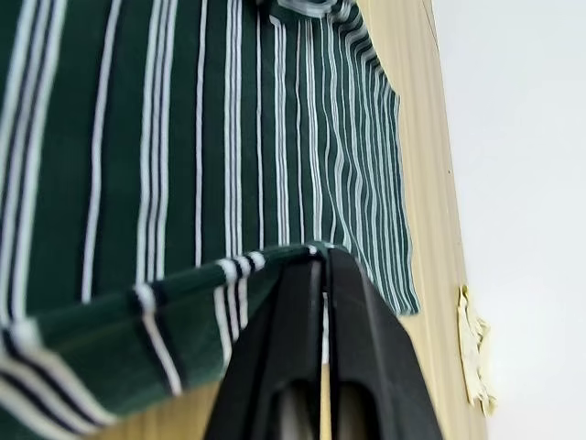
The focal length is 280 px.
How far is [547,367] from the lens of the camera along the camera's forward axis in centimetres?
55.0

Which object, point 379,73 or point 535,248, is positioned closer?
point 379,73

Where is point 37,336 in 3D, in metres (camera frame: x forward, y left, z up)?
(0.083, 0.079, -0.030)

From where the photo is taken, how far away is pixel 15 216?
0.301 feet

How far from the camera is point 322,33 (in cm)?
25.3

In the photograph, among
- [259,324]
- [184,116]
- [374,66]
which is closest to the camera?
[259,324]

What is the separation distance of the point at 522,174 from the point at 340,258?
73.9 centimetres

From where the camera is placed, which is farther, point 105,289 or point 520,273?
point 520,273

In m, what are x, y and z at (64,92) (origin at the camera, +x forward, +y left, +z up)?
(0.104, 0.089, 0.054)

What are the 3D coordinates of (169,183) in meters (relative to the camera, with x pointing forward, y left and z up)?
(0.129, 0.060, 0.024)

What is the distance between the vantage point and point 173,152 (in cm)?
13.2

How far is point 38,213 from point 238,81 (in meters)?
0.123

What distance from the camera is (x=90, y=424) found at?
10.3cm

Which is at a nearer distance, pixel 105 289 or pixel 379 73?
pixel 105 289

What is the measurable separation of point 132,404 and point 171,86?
0.143m

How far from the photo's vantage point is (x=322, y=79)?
0.248 meters

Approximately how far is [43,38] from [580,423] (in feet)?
2.838

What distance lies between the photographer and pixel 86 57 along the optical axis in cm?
10.9

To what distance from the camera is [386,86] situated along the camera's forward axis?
0.393 metres

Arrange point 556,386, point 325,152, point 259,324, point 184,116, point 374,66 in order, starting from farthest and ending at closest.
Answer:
point 556,386, point 374,66, point 325,152, point 184,116, point 259,324

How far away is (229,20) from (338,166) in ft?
0.445

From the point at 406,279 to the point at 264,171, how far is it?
27.0cm

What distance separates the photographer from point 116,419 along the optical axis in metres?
0.112
